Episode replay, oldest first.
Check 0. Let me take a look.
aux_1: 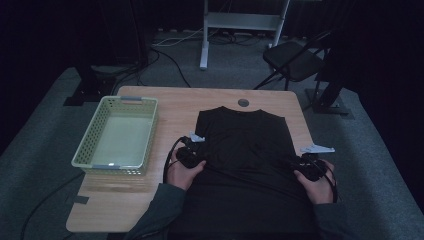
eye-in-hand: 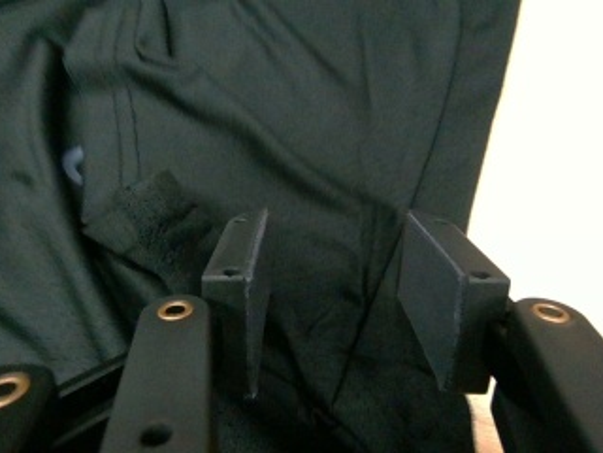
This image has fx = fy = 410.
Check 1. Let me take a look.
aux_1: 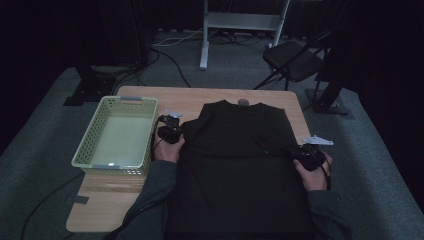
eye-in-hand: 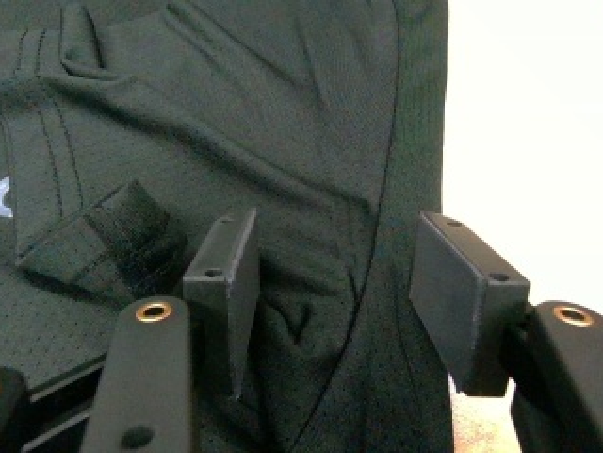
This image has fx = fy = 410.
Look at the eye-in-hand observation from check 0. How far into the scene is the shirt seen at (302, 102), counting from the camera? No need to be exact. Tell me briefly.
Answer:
Approximately 18 cm.
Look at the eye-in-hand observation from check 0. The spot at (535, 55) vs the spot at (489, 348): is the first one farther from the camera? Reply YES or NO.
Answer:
YES
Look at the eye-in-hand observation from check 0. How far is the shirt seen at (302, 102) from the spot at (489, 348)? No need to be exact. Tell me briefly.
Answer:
It's about 13 cm.
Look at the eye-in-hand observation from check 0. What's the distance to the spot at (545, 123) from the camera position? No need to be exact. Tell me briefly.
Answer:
Maybe 16 cm.
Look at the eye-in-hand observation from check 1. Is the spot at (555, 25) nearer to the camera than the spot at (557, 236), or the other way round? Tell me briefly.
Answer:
The nearer one is the spot at (557, 236).
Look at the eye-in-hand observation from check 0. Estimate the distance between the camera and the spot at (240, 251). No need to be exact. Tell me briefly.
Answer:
About 8 cm from the camera.
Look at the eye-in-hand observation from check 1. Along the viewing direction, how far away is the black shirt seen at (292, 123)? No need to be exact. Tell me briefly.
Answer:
Its depth is about 16 cm.
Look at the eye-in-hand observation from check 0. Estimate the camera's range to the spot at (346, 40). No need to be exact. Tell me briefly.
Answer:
The spot at (346, 40) sits about 19 cm away.
